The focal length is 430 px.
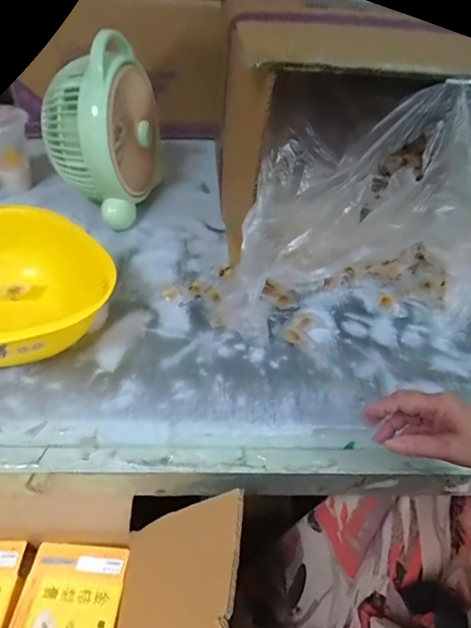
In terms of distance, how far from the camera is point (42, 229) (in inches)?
20.43

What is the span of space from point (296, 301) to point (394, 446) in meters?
0.254

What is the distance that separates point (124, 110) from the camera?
24.66 inches

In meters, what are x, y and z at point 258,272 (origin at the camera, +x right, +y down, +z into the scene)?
(0.028, -0.051, 0.528)

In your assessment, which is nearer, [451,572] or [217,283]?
[451,572]

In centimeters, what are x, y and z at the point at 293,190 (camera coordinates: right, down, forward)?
(7.3, -15.4, 53.9)

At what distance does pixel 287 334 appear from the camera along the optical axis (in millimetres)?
548

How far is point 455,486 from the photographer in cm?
45.7

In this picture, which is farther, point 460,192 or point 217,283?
point 217,283

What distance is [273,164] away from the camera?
0.537 meters

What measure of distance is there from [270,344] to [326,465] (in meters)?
0.161

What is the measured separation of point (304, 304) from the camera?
0.597m

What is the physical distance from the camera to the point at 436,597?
0.402m

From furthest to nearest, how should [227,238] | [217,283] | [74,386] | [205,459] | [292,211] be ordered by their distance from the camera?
1. [227,238]
2. [217,283]
3. [292,211]
4. [74,386]
5. [205,459]

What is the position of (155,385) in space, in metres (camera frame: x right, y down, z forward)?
(-0.091, 0.081, 0.490)

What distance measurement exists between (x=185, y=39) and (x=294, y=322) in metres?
0.634

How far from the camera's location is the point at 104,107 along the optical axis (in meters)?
0.586

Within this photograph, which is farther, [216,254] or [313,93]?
[216,254]

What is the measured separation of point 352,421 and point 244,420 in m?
0.120

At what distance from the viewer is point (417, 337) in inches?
22.65

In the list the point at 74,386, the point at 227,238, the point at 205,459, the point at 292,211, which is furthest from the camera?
the point at 227,238

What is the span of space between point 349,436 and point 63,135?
0.540m
